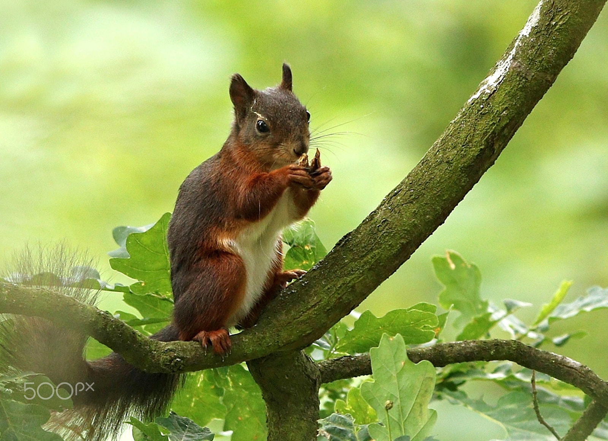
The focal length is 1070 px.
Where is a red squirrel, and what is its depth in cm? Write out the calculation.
Position in the image: (243, 215)
Endpoints: (199, 339), (288, 66)
Span in the image = sqrt((288 - 199)^2 + (339 - 66)^2) = 287 px
Real span: about 19.0 cm
Depth = focal length * real span / span in the image = 1070 * 19.0 / 287 = 70.8 cm
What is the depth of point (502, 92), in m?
0.576
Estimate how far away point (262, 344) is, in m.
0.578
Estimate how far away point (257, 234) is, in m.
0.713
